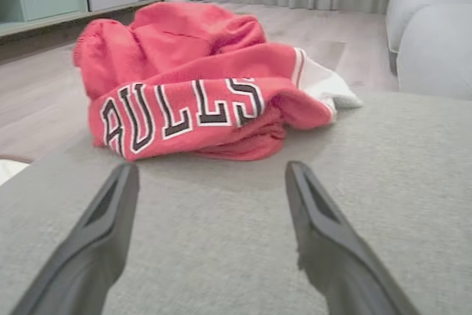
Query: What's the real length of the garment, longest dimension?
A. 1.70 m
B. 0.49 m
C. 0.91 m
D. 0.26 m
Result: D
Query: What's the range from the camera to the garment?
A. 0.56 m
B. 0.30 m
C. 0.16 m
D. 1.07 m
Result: B
